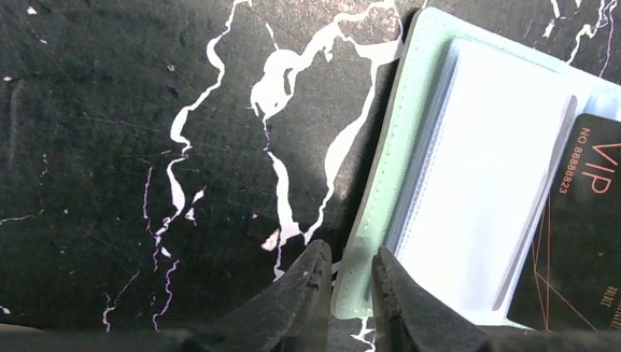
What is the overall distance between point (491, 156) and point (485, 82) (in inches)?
0.99

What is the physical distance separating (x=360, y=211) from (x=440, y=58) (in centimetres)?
5.5

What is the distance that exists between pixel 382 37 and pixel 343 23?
0.042 feet

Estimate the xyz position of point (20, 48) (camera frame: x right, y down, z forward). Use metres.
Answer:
(-0.070, -0.031, 0.121)

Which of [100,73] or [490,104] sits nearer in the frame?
[100,73]

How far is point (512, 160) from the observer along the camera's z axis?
0.156 meters

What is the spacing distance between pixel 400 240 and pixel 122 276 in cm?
8.8

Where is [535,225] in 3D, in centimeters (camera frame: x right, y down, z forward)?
(8.4, 1.8, 16.6)

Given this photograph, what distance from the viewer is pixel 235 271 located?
0.151 meters

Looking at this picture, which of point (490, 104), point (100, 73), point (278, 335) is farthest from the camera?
point (490, 104)

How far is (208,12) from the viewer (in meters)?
0.129

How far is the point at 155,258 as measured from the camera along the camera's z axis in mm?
144

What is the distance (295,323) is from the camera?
84mm

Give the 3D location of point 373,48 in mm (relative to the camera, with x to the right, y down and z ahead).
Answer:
(20, -38, 142)

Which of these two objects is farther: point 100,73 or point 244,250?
point 244,250

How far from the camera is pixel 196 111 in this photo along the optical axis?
0.443ft

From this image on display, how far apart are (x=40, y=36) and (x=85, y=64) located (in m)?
0.011

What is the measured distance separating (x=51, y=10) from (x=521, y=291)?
174mm

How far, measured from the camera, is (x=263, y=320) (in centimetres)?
8.6

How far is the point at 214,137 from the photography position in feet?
0.453

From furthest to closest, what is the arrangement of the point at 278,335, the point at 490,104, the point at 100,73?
the point at 490,104 → the point at 100,73 → the point at 278,335

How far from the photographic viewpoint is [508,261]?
0.167 meters
